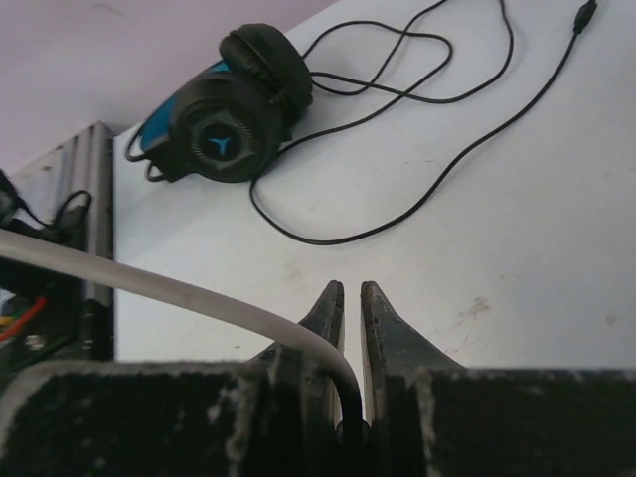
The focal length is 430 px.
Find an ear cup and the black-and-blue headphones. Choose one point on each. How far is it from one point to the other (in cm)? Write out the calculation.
Ear cup: pixel (258, 52), depth ≈ 38.5 cm
Black-and-blue headphones: pixel (215, 133), depth ≈ 36.7 cm
Offset across the image ≈ 8.5 cm
Depth offset = 38.5 − 36.7 = 1.8 cm
Distance = √(offset across the image² + depth offset²) = √(8.5² + 1.8²) = 8.7 cm
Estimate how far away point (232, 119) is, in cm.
36.0
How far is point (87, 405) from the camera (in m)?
0.032
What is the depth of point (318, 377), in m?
0.072
